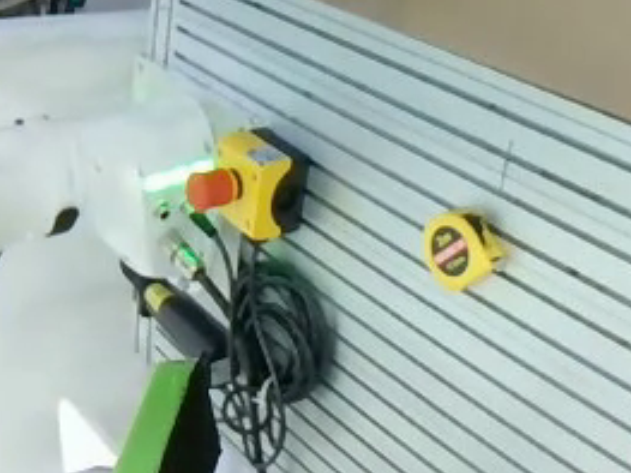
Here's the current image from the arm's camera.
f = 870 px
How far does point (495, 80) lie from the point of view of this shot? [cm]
61.6 cm
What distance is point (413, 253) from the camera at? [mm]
723 mm
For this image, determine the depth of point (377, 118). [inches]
28.4 in
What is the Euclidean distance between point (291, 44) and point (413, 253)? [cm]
22.6 cm
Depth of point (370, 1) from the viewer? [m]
0.502 m
